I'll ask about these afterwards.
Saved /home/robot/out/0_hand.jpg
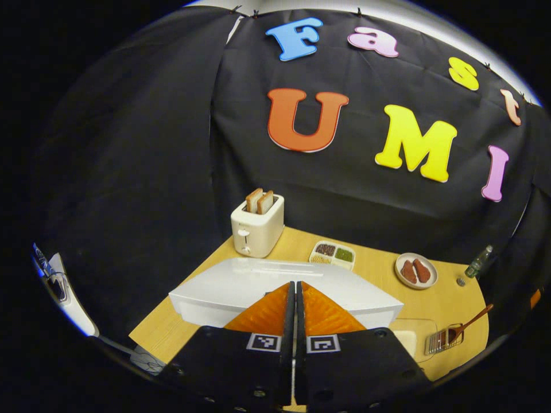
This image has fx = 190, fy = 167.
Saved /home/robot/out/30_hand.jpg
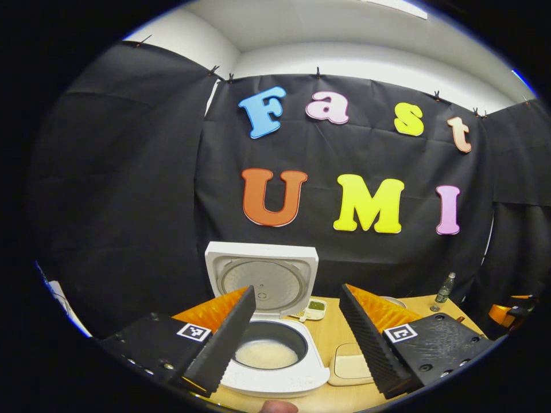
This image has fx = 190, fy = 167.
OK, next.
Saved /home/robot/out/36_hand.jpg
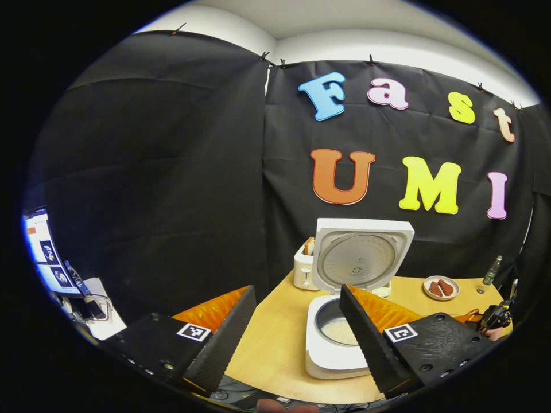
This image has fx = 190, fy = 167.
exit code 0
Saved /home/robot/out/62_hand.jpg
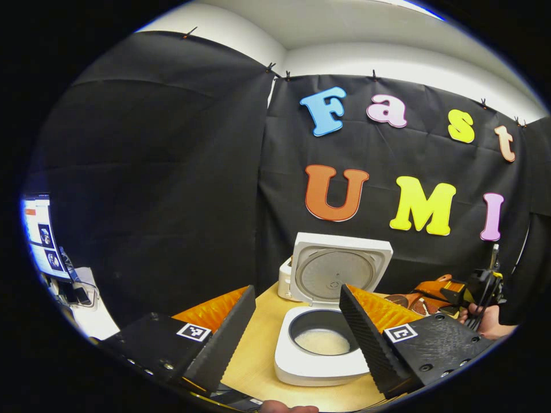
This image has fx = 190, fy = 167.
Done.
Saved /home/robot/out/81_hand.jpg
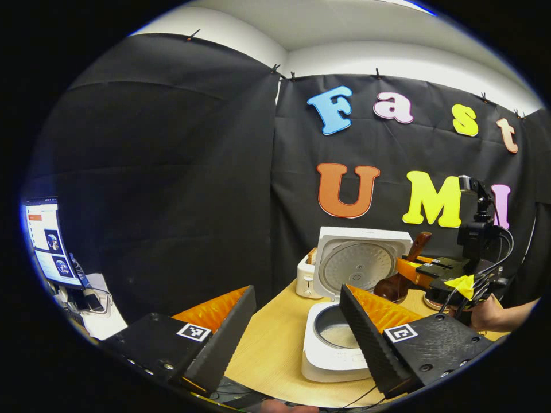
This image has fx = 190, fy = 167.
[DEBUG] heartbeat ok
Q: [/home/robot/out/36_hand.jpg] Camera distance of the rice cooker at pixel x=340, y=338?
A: 327 millimetres
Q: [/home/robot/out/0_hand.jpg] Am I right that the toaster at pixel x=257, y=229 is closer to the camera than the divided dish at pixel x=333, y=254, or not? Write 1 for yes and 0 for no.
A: 1
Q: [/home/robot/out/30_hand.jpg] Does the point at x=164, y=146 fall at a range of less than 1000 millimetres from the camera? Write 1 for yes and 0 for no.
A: 1
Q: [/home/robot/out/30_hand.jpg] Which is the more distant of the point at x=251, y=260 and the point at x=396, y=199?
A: The point at x=396, y=199
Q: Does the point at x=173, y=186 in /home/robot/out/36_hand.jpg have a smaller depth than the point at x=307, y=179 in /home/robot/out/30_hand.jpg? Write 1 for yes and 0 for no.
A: 1
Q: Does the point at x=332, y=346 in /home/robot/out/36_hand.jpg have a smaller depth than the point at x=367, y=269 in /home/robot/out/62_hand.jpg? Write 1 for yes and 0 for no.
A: 1
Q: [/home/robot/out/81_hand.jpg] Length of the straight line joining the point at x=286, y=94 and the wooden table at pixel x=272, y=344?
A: 1345 millimetres
